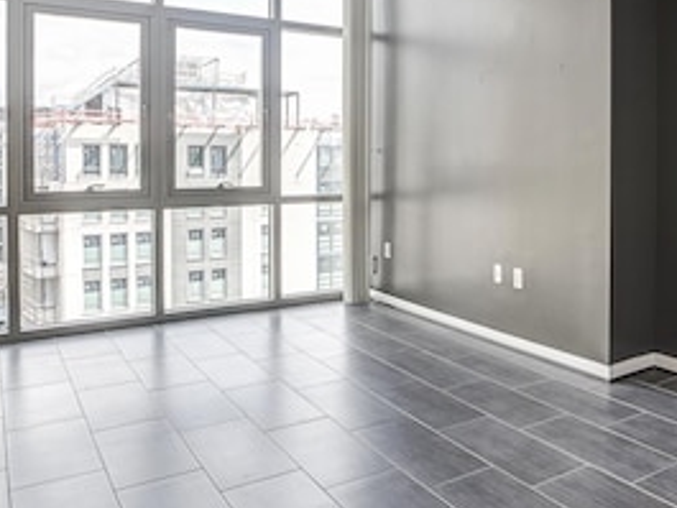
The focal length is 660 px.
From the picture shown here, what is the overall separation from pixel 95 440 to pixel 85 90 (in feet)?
8.44

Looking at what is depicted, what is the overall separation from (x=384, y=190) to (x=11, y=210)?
254 centimetres

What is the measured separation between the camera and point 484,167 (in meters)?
4.23

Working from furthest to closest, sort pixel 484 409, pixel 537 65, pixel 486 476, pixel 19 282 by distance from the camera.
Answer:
pixel 19 282, pixel 537 65, pixel 484 409, pixel 486 476

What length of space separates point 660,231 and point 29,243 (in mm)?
3897

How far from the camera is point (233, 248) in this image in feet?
17.3

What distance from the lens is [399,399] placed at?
3326 millimetres

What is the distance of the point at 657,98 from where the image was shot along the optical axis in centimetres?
336

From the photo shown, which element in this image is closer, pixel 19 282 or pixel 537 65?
pixel 537 65

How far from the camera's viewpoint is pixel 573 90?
3.45 meters

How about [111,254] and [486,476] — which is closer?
[486,476]

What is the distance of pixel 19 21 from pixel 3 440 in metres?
2.66

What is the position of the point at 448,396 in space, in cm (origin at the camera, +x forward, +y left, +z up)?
(333, -57, -69)

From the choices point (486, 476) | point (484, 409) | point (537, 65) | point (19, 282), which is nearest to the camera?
point (486, 476)

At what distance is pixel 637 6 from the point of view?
10.6 feet

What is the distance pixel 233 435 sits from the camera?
301 cm

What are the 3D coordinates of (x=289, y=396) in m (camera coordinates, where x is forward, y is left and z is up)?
(3.43, 0.20, -0.68)

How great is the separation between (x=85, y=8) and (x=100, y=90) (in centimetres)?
54

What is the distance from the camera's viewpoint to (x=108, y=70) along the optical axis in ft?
15.5

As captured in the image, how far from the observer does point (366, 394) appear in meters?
3.41

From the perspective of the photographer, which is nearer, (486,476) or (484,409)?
(486,476)

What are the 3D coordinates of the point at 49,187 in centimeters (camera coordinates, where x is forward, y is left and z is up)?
(465, 180, 47)

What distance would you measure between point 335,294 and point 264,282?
24.4 inches
